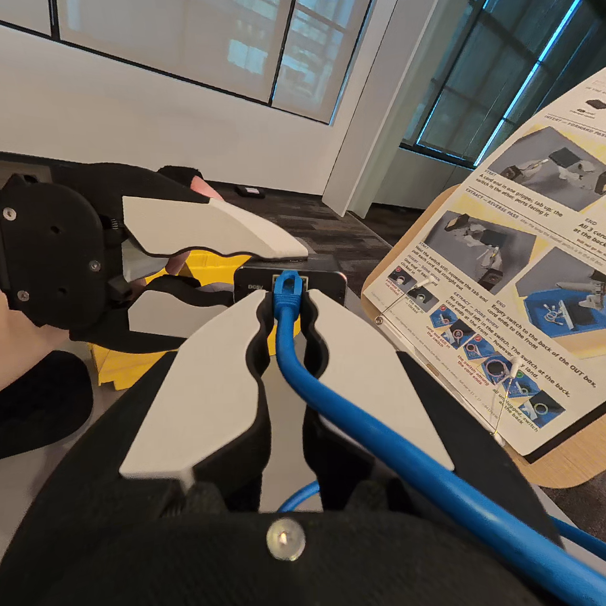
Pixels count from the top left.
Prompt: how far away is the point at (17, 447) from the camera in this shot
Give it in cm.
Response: approx. 31.0 centimetres

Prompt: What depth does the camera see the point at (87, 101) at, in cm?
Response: approx. 219.7 centimetres

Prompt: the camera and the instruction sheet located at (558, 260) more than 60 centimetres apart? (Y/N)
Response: N

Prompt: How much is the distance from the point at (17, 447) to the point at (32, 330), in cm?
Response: approx. 13.3 centimetres

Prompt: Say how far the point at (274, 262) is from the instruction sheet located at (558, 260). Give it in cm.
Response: approx. 36.3 centimetres

